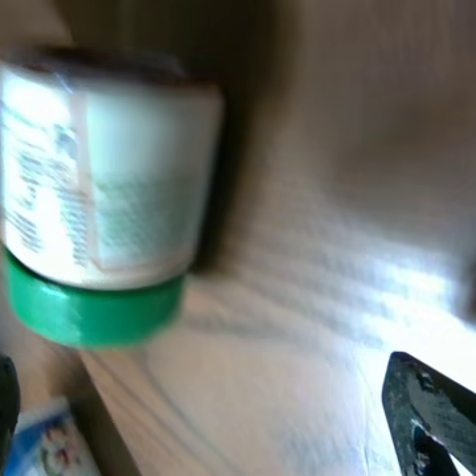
(1) What is the forward (approach-axis) distance from the jaw tips to the lid at pixel (83, 317) (m)? Format: JSON
Solution: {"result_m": 0.034}
(2) do i go right to grab the lid at pixel (83, 317)? Format: JSON
Solution: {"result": false}
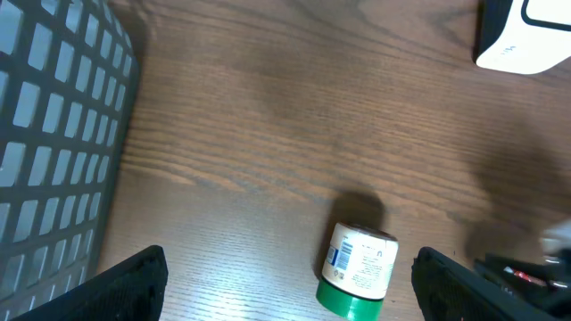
(3) What is the forward (approach-axis) distance from the jaw tips to the grey slotted basket at pixel (70, 69) (m)? Format: JSON
Solution: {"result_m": 0.139}
(4) do i go right to grab the grey slotted basket at pixel (70, 69)? Format: JSON
Solution: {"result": false}
